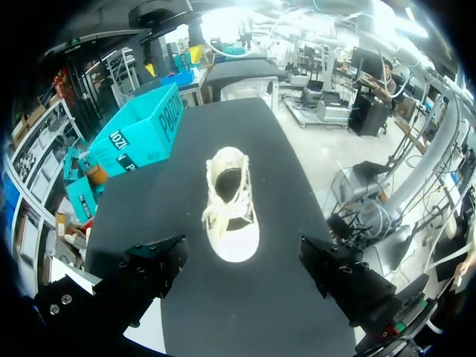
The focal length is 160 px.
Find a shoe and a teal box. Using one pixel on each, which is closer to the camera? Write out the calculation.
Shoe: pixel (228, 217), depth: about 25.1 cm
Teal box: pixel (136, 139), depth: about 37.3 cm
Compare the depths: 25.1 < 37.3
Answer: shoe
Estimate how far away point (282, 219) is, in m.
0.313
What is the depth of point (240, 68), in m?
1.303
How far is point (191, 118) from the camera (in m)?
0.621
